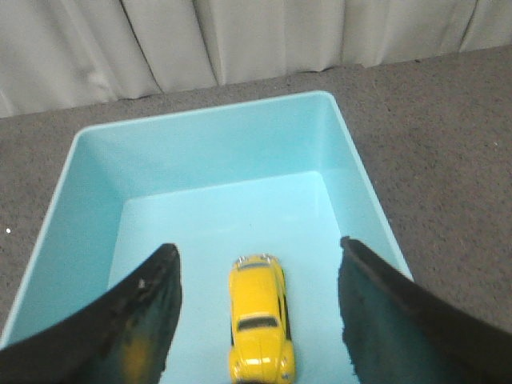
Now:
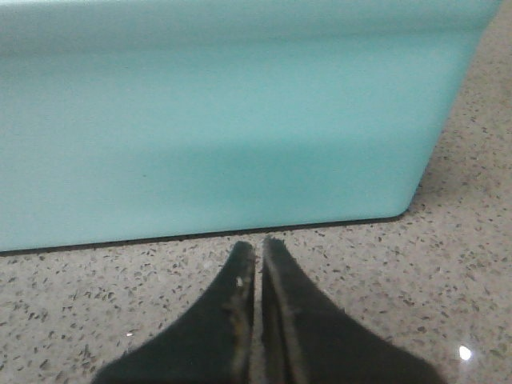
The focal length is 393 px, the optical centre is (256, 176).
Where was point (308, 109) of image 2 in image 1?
out of view
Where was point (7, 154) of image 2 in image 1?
out of view
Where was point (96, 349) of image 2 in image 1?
out of view
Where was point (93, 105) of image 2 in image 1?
out of view
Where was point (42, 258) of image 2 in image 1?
out of view
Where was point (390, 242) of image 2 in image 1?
out of view
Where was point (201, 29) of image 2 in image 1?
out of view
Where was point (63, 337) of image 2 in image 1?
out of view
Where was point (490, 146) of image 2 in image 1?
out of view
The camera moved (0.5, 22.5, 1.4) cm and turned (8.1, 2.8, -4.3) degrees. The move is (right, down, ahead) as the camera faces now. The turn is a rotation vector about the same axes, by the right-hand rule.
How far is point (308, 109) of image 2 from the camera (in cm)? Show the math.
In image 1: out of view, so can't triangulate
Depth by eye ≈ 13.5 cm
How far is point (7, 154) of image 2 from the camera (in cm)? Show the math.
In image 1: out of view, so can't triangulate
Depth by eye ≈ 13.4 cm
